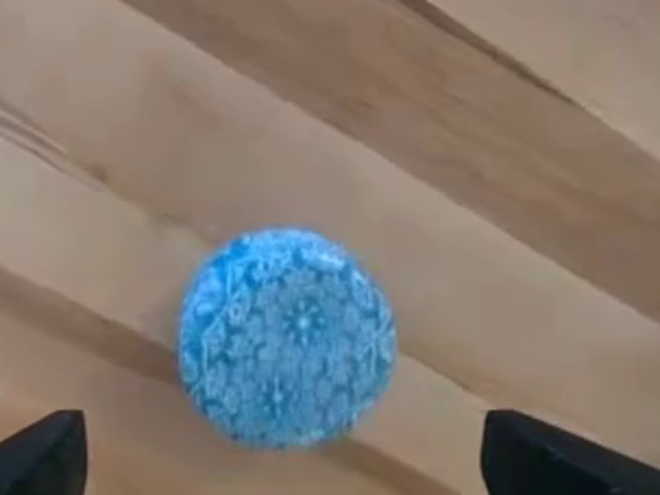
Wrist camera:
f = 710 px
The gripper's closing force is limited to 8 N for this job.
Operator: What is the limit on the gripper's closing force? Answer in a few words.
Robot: 8 N
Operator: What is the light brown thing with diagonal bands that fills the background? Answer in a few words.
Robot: A wooden surface
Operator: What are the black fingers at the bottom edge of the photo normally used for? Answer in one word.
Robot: Gripping
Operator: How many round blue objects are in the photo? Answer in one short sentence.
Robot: There is one round blue object.
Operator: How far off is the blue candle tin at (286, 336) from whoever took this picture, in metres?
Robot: Estimated at 0.201 metres.
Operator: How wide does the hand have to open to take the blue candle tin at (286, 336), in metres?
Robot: The blue candle tin at (286, 336): about 0.062 metres.
